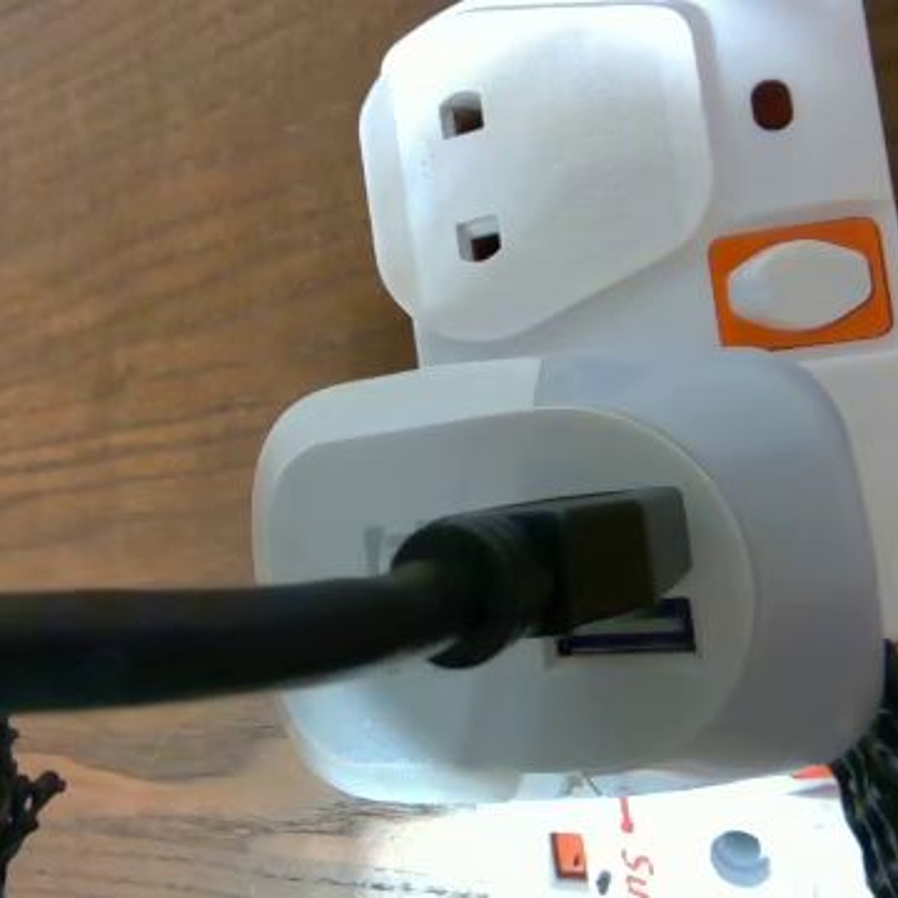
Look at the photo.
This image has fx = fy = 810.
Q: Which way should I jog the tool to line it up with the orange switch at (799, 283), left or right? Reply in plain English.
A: With the gripper as reference, the orange switch at (799, 283) sits to the right.
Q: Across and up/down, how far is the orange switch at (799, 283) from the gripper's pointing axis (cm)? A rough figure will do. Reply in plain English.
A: To center the orange switch at (799, 283) on the tool axis, the gripper moves 5 centimeters to the right and 5 centimeters up.
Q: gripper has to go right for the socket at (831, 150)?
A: yes
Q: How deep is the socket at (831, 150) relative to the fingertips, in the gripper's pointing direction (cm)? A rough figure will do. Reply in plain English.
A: The forward offset of the socket at (831, 150) from the gripper's fingertips along the gripper's axis is 4 centimeters.
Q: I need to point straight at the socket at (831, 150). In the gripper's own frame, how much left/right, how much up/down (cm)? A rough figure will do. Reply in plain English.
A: The alignment correction needed for the socket at (831, 150) in the end effector's frame is 6 centimeters to the right and 6 centimeters up.
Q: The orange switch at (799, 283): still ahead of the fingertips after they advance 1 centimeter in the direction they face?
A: yes
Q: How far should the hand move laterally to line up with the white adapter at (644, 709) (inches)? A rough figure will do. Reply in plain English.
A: The sideways correction needed to align the end effector with the white adapter at (644, 709) is 1 inch to the right.
